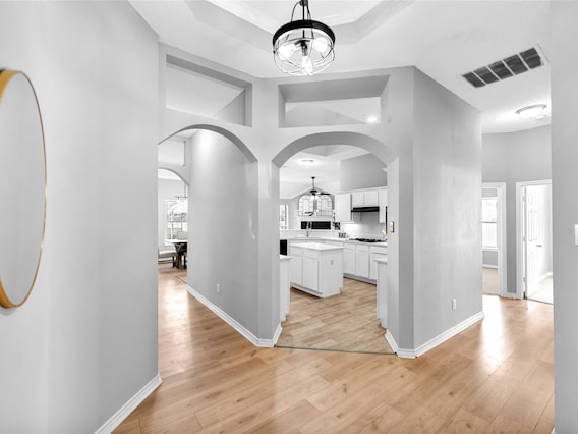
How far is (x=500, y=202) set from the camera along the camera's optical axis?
4930mm

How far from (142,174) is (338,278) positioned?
3.90 metres

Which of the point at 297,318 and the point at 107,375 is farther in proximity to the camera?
the point at 297,318

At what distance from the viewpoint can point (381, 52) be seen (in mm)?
2584

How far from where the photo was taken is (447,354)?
2876mm

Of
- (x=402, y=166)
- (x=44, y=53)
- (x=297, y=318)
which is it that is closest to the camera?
(x=44, y=53)

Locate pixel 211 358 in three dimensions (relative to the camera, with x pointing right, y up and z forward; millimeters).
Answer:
(-797, -1444, 2835)

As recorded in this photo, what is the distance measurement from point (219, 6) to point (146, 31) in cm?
62

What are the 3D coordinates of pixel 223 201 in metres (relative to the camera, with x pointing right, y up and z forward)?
(-0.93, 0.23, 3.94)

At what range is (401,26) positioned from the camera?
2.24m

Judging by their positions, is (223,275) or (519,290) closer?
(223,275)

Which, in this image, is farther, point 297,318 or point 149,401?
point 297,318

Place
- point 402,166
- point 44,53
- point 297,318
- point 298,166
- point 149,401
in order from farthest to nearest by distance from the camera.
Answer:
point 298,166
point 297,318
point 402,166
point 149,401
point 44,53

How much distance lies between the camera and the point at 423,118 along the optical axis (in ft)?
9.60

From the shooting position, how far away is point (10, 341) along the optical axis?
113 centimetres

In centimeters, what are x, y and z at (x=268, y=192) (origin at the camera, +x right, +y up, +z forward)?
(-23, 28, 304)

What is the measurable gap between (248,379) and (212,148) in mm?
3282

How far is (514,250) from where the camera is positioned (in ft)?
15.6

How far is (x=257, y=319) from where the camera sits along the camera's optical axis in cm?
307

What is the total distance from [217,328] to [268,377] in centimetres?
134

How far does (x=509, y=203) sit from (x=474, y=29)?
12.2 ft

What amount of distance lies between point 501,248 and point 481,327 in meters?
2.06

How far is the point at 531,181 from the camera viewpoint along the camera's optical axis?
4630 mm
